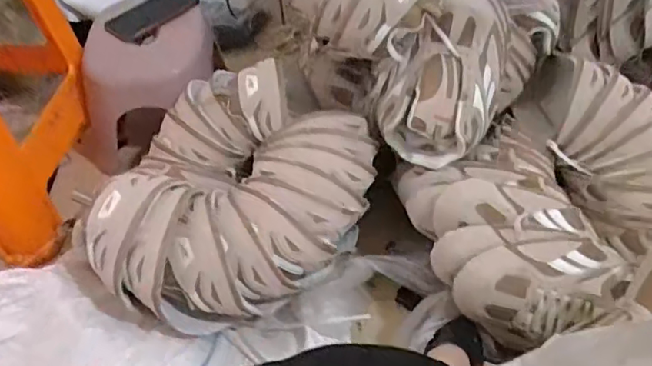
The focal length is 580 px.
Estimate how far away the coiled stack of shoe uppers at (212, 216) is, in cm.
78.0
